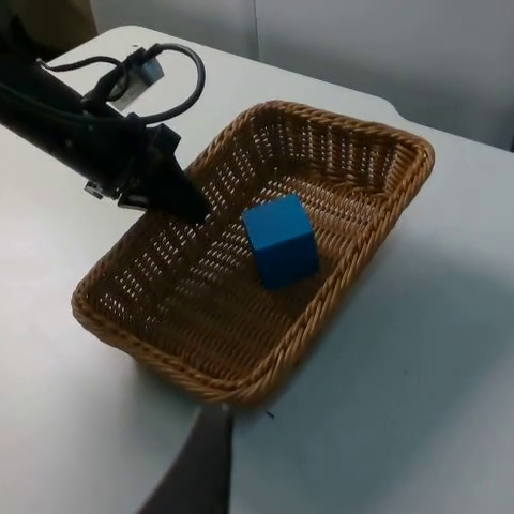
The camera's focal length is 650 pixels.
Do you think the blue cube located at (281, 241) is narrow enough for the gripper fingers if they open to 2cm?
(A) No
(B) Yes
A

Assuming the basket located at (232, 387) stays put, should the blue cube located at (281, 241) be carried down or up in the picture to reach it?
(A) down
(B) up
A

